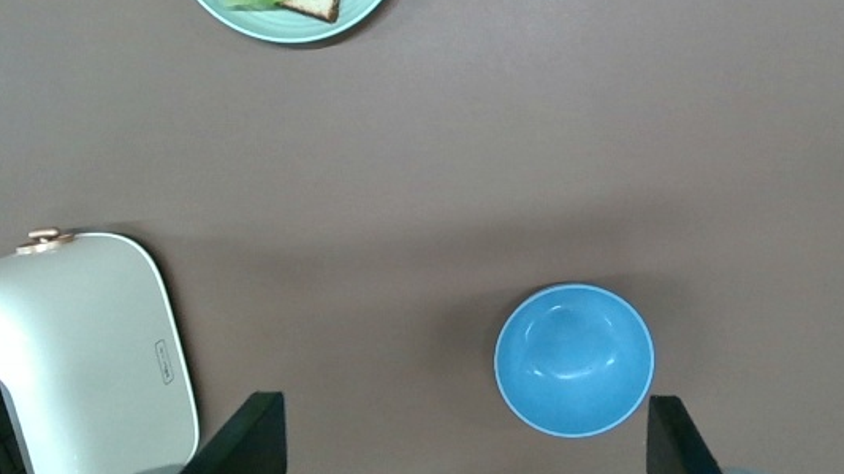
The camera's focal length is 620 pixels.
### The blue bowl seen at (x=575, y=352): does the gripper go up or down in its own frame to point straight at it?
down

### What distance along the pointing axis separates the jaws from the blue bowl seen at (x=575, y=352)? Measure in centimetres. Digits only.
38.6

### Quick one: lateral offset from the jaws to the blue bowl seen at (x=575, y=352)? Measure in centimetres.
7.1 right

